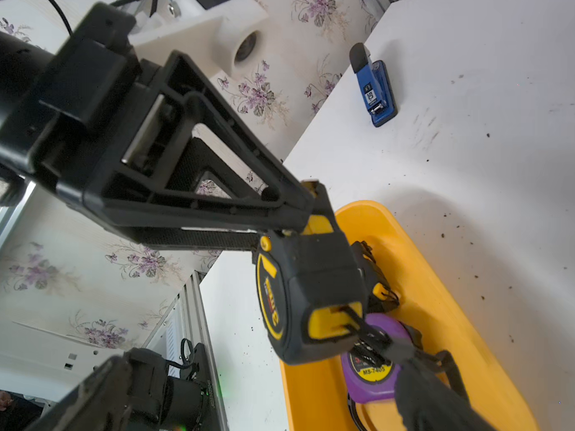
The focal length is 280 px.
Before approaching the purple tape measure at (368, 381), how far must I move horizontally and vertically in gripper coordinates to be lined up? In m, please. right by 0.095m, down by 0.138m
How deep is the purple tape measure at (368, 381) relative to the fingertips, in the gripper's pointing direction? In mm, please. 91mm
